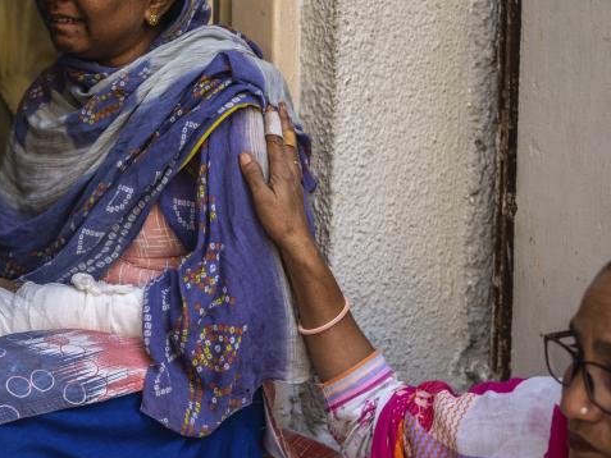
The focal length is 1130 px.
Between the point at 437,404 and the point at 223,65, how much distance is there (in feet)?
2.64

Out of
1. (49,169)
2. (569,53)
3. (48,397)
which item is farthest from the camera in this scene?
(569,53)

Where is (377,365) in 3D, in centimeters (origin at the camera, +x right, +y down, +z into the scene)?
(15, 28, 235)

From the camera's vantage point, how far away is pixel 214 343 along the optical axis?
2.19m

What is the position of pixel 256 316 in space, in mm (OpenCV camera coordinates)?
(-97, 174, 2232)

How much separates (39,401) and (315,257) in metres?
0.63

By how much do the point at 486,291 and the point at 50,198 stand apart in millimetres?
1295

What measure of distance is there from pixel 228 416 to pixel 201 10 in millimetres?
876

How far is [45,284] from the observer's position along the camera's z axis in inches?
89.6

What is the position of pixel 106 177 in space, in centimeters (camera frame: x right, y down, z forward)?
(-40, -11, 227)

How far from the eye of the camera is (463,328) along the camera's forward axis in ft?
10.2

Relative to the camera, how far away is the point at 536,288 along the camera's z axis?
9.84 feet

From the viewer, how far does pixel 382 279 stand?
288cm

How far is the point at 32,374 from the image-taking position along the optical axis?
204 cm

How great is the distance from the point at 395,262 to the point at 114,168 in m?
0.91

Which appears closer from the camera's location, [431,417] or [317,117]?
[431,417]

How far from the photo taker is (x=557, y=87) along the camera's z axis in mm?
2879

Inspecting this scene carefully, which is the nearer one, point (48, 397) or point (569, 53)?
point (48, 397)

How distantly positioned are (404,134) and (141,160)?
859mm

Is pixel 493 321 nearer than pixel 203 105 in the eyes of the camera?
No

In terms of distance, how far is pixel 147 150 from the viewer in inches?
88.8

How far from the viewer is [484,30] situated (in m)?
3.04

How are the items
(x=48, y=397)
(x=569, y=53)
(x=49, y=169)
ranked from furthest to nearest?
(x=569, y=53) > (x=49, y=169) > (x=48, y=397)
